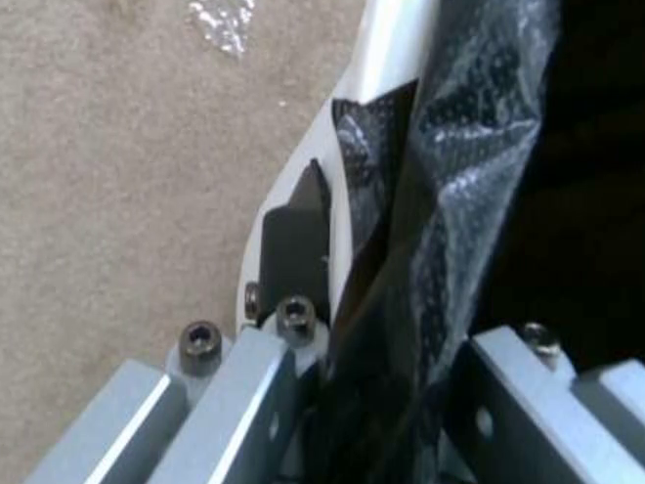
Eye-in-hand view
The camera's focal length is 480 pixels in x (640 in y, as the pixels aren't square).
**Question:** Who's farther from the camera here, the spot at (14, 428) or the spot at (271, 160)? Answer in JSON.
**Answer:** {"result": "spot at (271, 160)"}

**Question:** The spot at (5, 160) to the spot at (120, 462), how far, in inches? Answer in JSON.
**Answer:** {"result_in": 12.1}

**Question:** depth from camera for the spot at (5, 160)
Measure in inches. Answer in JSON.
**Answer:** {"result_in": 12.0}

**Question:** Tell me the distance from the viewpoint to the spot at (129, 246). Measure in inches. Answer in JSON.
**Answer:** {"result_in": 13.1}

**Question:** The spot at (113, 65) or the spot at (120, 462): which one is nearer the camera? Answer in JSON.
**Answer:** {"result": "spot at (120, 462)"}

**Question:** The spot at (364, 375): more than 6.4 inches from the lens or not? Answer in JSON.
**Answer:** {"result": false}

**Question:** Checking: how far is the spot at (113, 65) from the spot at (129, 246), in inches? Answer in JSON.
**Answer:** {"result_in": 4.1}

